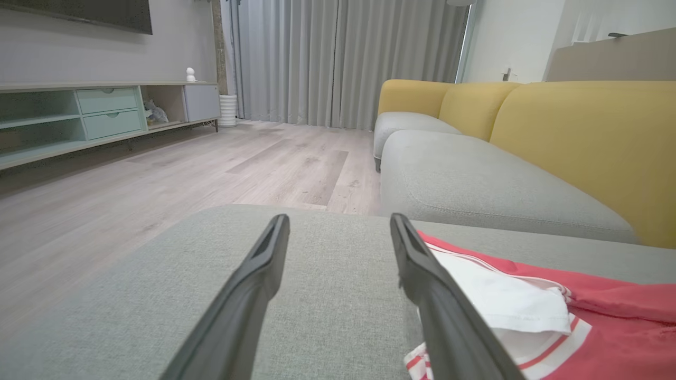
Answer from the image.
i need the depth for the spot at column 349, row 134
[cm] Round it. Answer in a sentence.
In this image, the depth of the spot at column 349, row 134 is roughly 315 cm.
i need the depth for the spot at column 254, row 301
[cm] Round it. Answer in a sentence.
In this image, the depth of the spot at column 254, row 301 is roughly 7 cm.
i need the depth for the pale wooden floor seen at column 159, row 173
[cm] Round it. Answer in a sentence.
In this image, the depth of the pale wooden floor seen at column 159, row 173 is roughly 154 cm.
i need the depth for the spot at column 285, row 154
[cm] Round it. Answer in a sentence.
In this image, the depth of the spot at column 285, row 154 is roughly 213 cm.
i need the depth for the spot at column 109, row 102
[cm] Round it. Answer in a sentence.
In this image, the depth of the spot at column 109, row 102 is roughly 154 cm.
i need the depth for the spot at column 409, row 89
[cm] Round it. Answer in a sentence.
In this image, the depth of the spot at column 409, row 89 is roughly 255 cm.
